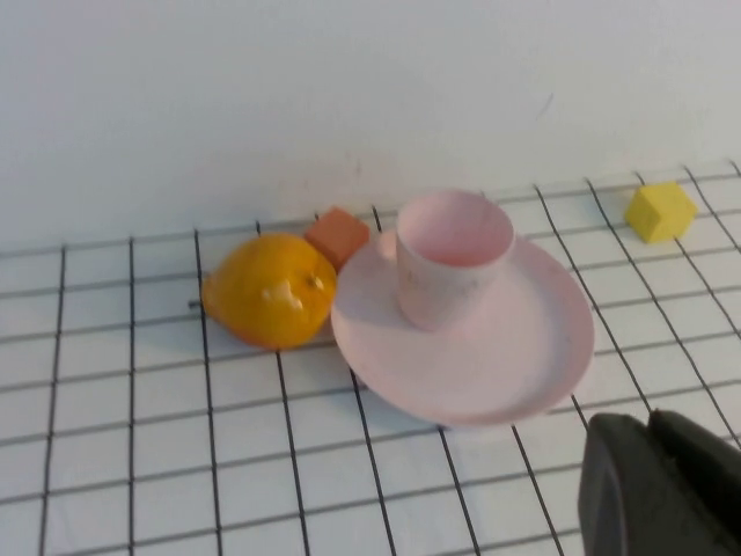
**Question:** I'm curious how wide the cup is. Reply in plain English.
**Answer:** The true width of the cup is 7.2 cm.

